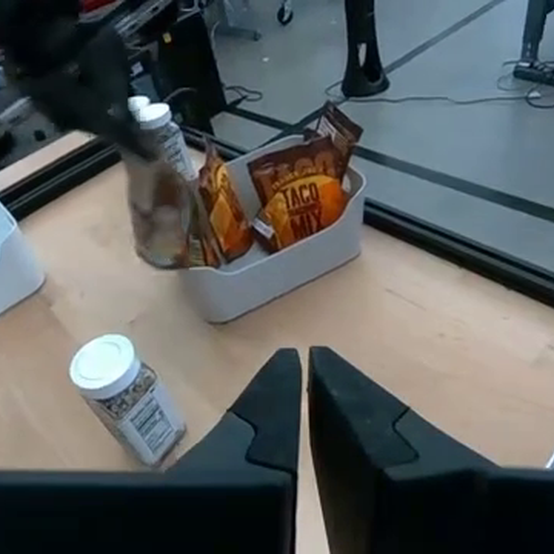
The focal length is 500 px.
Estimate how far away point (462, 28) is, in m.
2.889
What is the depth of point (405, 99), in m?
2.441
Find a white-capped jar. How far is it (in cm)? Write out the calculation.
Location: (122, 390)
Edges: (101, 420), (156, 376)
Span in pixels = √((156 − 101)² + (420 − 376)²) = 70 px
Real span ≈ 4.7 cm
Distance = focal length × real span ÷ span in pixels = 500 × 4.7 ÷ 70 = 33.6 cm
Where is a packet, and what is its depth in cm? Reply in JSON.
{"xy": [231, 233], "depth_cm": 50.4}
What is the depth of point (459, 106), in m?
2.281
